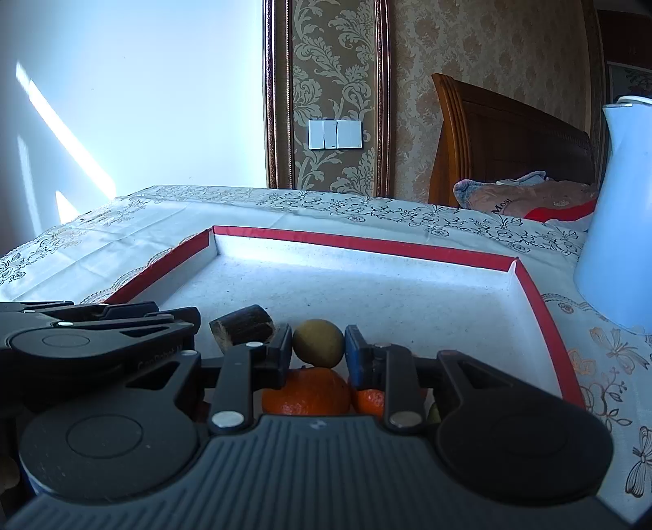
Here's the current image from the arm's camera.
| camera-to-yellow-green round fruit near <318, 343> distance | 13.2 centimetres |
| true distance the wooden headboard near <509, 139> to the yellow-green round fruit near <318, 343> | 137.4 centimetres |
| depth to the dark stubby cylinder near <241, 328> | 17.3 centimetres |
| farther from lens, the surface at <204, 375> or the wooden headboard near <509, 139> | the wooden headboard near <509, 139> |
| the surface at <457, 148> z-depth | 94.3 centimetres |
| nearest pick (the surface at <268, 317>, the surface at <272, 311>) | the surface at <268, 317> |
